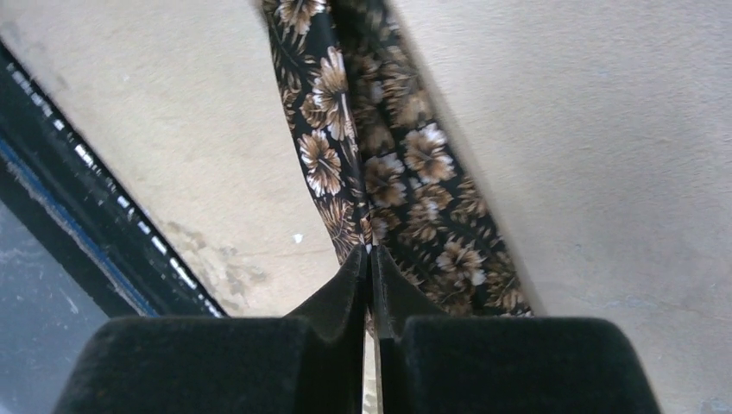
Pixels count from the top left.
Distance of the spot at (67, 163) from the lens, in inches? Roughly is fine. Say it as you would aloud.
=> nine inches
How far into the scene is the spot at (688, 111), counting from the camera, in inches? Roughly is fine. Say it as you would aloud.
=> five inches
Depth reading at the spot at (471, 64), in inches? Roughly is fine. Say it as you would aloud.
=> six inches
Find the real distance, not the image one, between the spot at (195, 285) and the spot at (471, 64). Answer in inches. Roughly is fine. Say it as you would aloud.
=> nine inches
What's the length of the vector from the spot at (315, 49) to the spot at (409, 250), in inches? Roughly is fine. Say it as you would aloud.
=> four inches
Range to the spot at (315, 49), in inches? Roughly is fine. Say it as you would aloud.
=> six inches
What is the depth value of the spot at (195, 285), in inches? Roughly is fine. Say it as you would aloud.
=> ten inches
quick q: the spot at (67, 272) under 5.5 inches from the cam? Write 1 for yes and 0 for no.
=> 0
